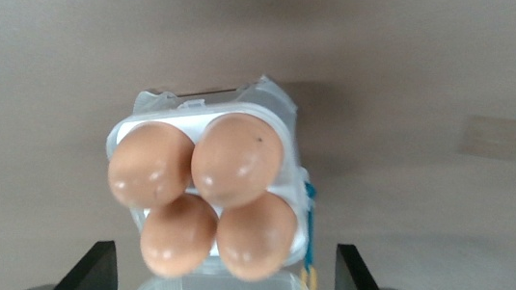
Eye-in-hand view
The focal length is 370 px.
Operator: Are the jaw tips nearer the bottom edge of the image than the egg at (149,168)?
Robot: yes
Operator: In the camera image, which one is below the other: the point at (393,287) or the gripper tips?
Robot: the point at (393,287)
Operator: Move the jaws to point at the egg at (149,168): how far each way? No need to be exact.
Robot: left 3 cm; up 4 cm
